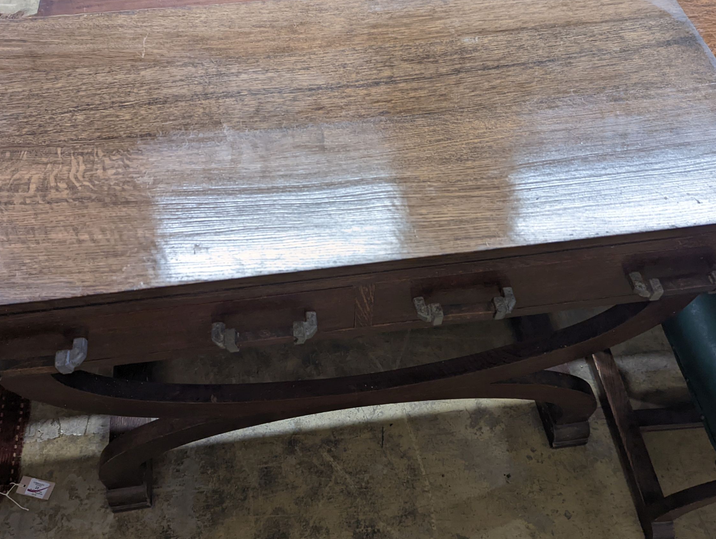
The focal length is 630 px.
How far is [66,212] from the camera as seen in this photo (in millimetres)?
863

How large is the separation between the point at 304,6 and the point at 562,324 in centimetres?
123

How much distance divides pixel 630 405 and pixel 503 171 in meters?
1.06

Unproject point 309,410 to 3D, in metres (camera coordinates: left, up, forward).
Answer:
(0.11, -0.31, 1.39)

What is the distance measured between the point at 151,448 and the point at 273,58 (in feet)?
2.94

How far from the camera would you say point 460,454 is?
168cm

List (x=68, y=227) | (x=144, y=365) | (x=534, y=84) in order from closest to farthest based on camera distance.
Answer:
(x=68, y=227)
(x=534, y=84)
(x=144, y=365)

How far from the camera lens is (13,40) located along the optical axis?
1.05 metres

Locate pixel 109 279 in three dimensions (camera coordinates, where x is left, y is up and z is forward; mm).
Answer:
(326, -13, 815)

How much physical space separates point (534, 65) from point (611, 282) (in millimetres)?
379

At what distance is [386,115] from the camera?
979 mm

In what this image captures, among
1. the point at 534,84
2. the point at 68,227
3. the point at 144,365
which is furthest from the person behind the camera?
the point at 144,365

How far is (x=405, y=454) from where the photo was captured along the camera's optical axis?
1.68 metres

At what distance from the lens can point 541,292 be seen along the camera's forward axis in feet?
3.29

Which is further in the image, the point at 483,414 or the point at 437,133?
the point at 483,414

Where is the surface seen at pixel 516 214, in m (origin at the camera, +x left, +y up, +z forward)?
(-0.22, 0.08, 0.89)

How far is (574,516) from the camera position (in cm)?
161

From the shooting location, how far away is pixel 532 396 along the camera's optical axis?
4.84 ft

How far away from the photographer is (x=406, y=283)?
92 centimetres

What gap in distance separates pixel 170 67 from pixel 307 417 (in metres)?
1.04

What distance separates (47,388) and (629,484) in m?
1.40

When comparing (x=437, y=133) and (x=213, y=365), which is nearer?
(x=437, y=133)

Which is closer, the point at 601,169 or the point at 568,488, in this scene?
the point at 601,169
